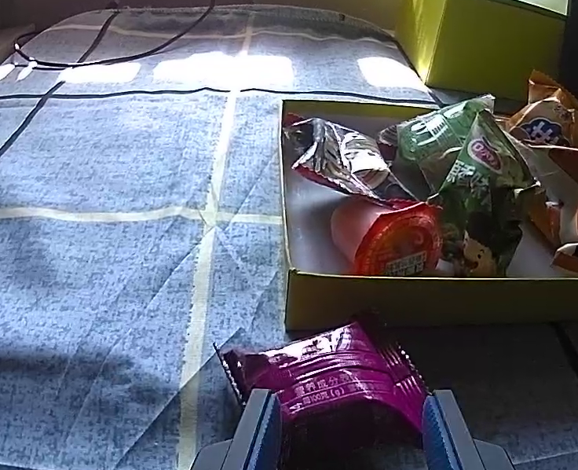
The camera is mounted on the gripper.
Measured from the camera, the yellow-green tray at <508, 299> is 190 millimetres away.
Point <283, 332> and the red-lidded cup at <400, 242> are 61 millimetres apart.
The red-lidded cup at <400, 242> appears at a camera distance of 195 millimetres.
